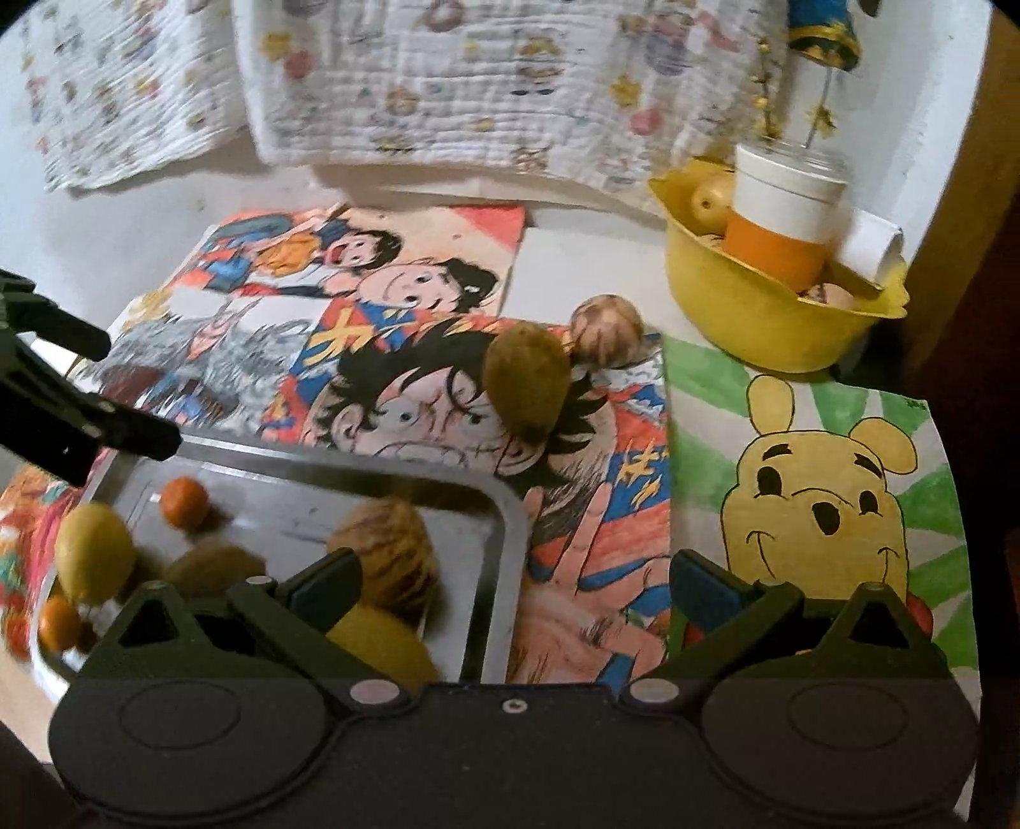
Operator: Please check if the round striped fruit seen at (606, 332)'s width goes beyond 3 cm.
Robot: yes
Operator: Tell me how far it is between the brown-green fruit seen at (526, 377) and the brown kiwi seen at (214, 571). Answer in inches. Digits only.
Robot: 8
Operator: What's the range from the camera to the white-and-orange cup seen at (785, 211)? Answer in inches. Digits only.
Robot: 10
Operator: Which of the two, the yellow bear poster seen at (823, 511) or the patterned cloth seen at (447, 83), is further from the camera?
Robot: patterned cloth
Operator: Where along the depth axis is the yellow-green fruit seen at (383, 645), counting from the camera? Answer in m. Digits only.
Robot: 0.17
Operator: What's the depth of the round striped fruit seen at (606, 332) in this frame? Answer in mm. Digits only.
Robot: 300
